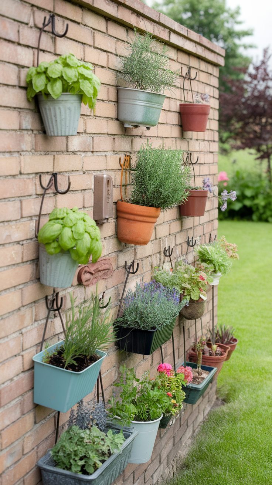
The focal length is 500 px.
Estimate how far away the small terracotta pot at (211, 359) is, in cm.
370.7
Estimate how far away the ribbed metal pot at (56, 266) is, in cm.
176.2
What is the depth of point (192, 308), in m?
3.123
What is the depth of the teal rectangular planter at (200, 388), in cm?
319.1
